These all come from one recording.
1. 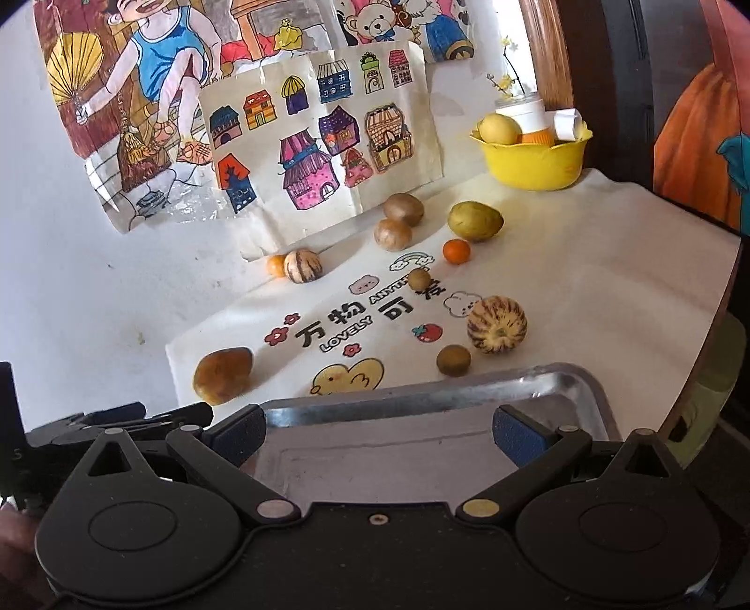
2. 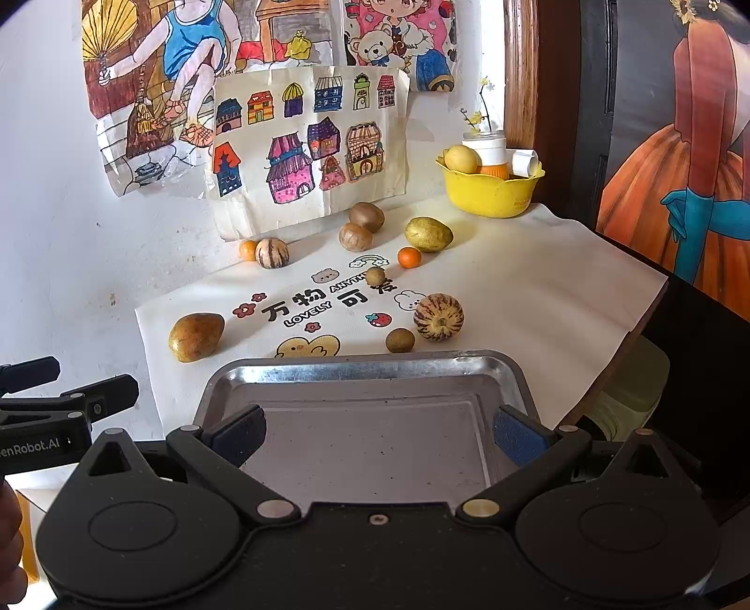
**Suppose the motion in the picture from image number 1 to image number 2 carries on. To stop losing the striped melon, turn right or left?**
right

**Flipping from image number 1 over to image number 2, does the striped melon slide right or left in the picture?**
right

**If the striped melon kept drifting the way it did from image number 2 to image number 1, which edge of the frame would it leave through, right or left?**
left

